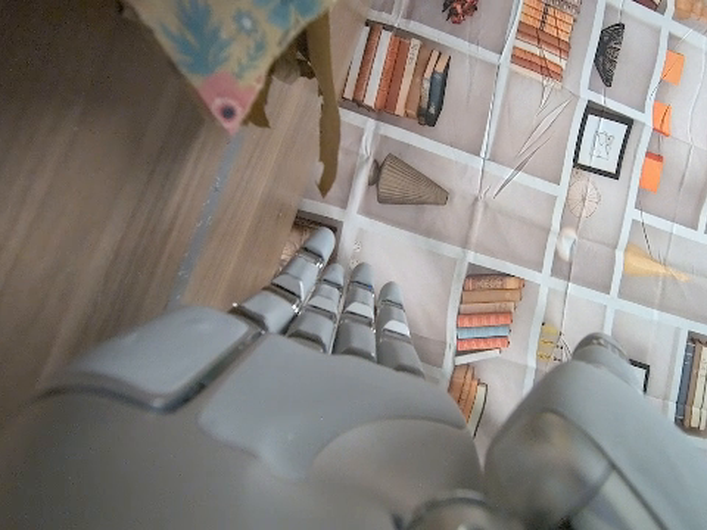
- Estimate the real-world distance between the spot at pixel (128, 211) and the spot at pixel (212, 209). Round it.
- roughly 8cm
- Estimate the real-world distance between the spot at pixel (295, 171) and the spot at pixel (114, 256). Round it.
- roughly 29cm
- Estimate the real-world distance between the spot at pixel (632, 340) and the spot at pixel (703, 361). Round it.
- roughly 16cm
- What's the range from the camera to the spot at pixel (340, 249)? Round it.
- roughly 53cm
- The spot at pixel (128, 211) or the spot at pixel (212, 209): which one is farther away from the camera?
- the spot at pixel (212, 209)
